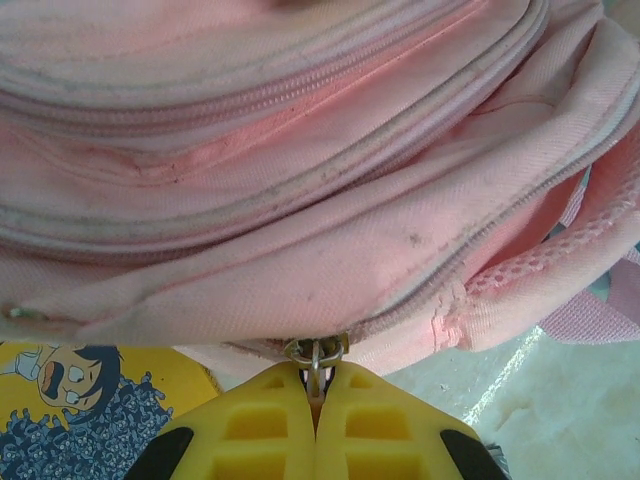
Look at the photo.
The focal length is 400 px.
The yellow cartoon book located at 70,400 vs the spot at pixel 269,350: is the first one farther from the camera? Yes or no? Yes.
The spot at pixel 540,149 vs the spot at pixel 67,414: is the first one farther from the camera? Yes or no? No.
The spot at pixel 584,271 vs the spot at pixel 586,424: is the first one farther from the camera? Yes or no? No.
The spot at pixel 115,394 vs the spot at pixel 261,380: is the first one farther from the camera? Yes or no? Yes.
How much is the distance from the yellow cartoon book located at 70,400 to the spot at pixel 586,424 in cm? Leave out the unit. 29.1
